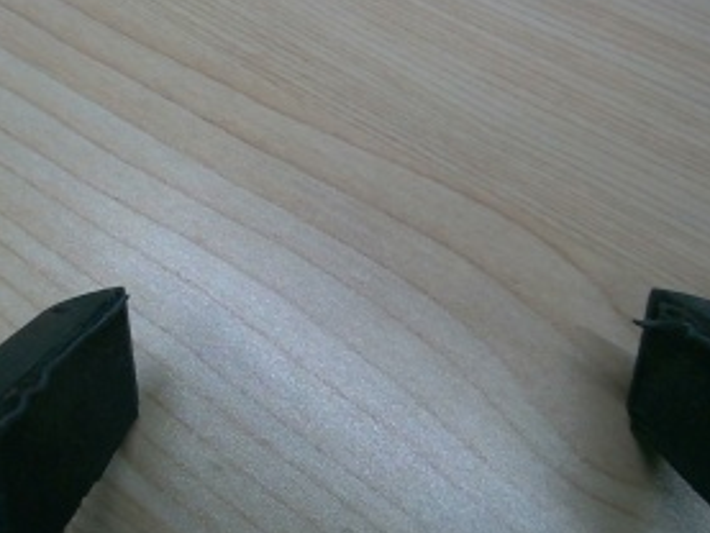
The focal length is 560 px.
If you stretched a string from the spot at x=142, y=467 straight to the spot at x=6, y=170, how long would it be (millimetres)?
~75 mm
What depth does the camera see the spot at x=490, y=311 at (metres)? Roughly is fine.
I'd say 0.11 m.
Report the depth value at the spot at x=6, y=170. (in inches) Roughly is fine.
Its depth is about 5 in.
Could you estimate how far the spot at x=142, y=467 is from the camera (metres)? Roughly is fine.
I'd estimate 0.09 m.
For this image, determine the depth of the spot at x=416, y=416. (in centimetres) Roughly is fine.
The depth is 10 cm.
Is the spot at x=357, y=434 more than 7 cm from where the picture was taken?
Yes.
